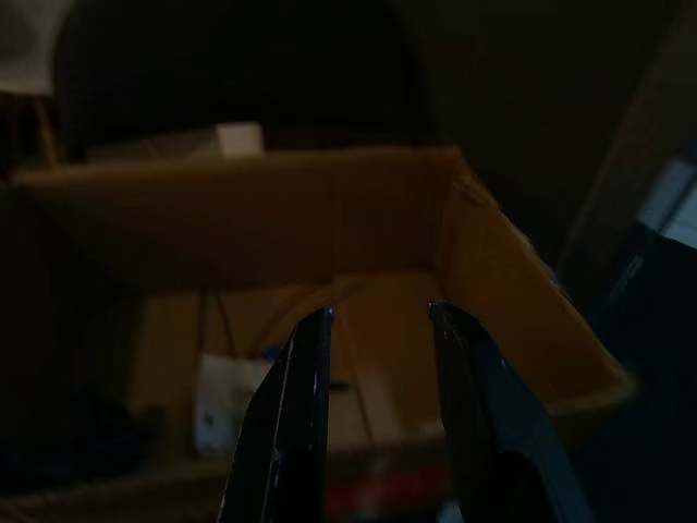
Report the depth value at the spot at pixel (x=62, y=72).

~475mm

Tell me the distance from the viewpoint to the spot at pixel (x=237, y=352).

~475mm

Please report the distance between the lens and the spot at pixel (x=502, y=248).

~408mm

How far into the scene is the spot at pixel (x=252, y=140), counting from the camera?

~548mm

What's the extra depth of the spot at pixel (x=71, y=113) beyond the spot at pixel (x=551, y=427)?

~416mm

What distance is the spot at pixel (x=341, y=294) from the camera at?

~534mm

